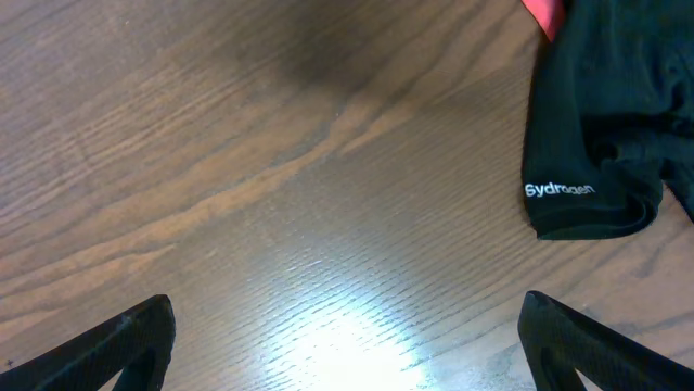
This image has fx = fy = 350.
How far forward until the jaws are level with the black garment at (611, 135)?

6.0 in

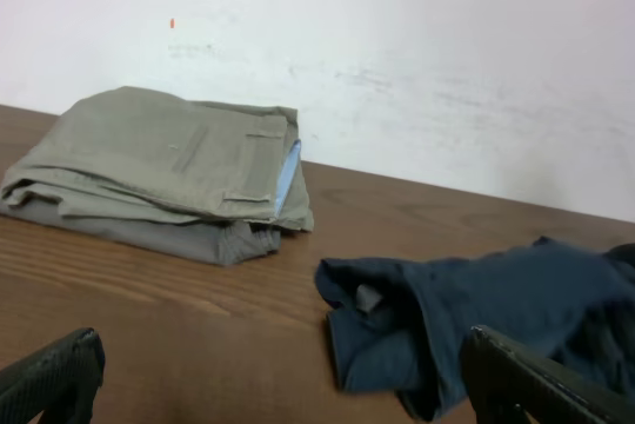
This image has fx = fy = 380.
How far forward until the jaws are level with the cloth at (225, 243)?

9.8 in

